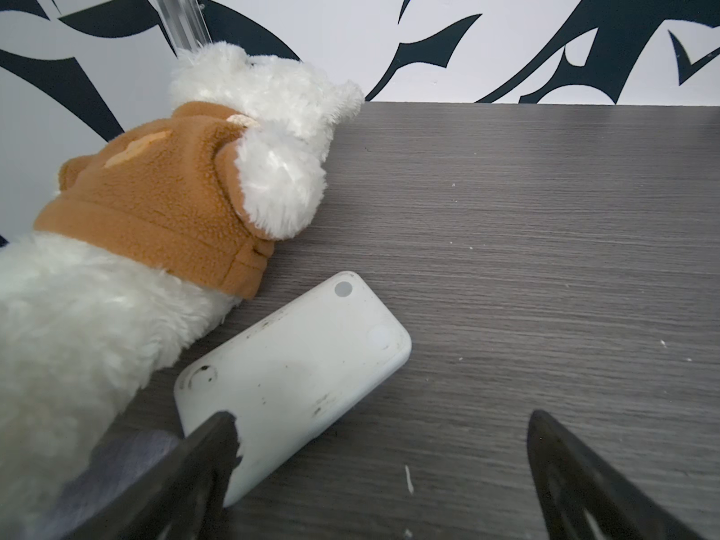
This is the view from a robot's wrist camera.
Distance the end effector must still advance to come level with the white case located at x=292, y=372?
5 centimeters
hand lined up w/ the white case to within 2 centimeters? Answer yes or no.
no
